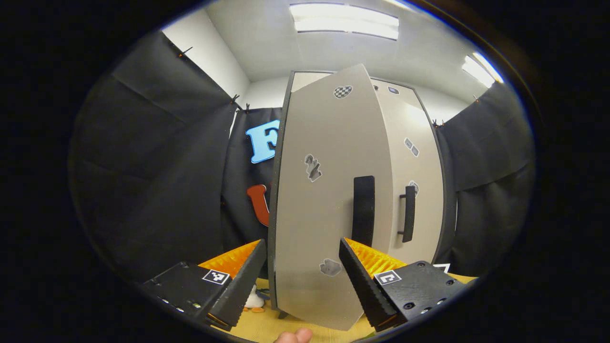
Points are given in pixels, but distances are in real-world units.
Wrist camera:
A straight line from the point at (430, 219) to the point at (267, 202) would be 37.2 in long.
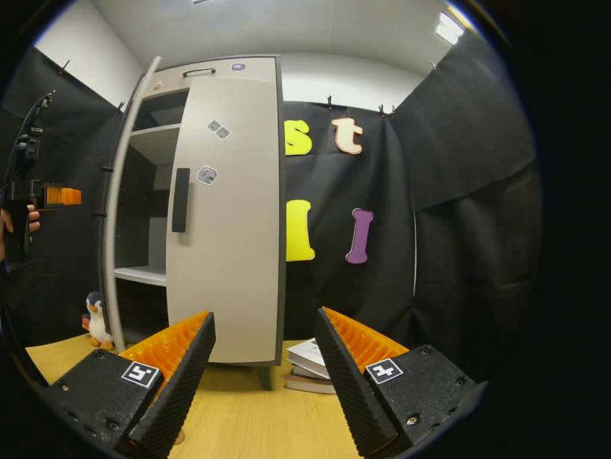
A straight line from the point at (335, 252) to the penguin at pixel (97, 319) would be 41.3 in long.
